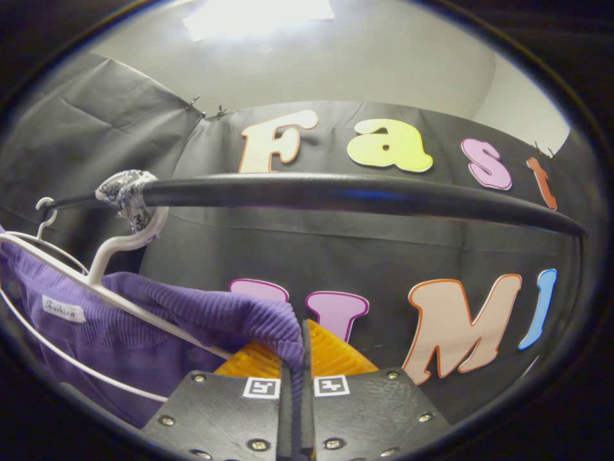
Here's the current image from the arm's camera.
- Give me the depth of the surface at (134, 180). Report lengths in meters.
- 0.087 meters
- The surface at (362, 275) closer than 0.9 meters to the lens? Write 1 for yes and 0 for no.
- 1
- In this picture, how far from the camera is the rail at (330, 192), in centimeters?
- 7.8 centimeters
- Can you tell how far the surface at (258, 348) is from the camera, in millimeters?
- 95 millimeters
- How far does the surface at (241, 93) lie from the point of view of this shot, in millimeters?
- 740 millimeters
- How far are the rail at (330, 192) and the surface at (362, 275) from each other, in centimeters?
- 34.8 centimeters
